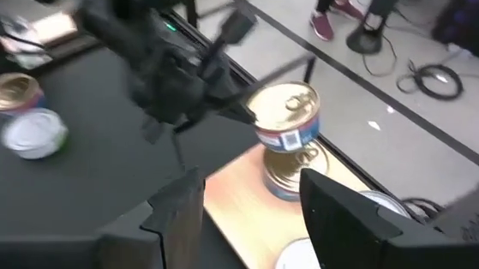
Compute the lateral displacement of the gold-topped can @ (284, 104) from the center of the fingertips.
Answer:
5.8 cm right
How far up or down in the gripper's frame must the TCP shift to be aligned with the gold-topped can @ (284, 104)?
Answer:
3.6 cm down
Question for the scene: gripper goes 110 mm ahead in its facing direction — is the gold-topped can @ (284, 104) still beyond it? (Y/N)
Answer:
Y
